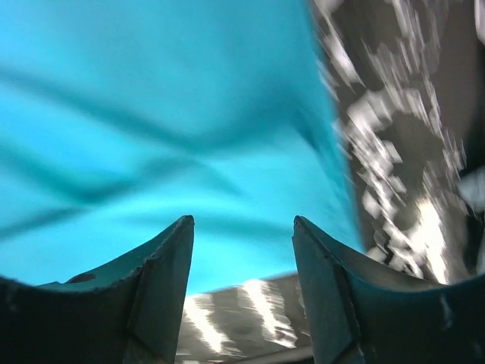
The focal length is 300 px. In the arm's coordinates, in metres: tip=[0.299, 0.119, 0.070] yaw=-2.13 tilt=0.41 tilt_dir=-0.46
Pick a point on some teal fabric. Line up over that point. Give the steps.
Teal fabric: pixel (150, 111)
Where the gripper would land: (246, 177)
Error right in the image ~ -0.057 m
Error up in the image ~ 0.044 m
Image right, in the arm's axes = (cos(yaw), sin(yaw)) = (cos(-2.13), sin(-2.13)) = (-0.531, -0.848)
Image up, in the arm's axes = (-sin(yaw), cos(yaw)) = (0.848, -0.531)
Move = error right * image right + error up * image up = -0.057 * (-0.531, -0.848) + 0.044 * (0.848, -0.531) = (0.068, 0.025) m
Goal = tip + move = (0.299, 0.119) + (0.068, 0.025) = (0.367, 0.144) m
Length of the move = sqrt(0.068**2 + 0.025**2) = 0.072 m
Lined up to begin with (within 0.02 m)? 0.072 >= 0.02, so no
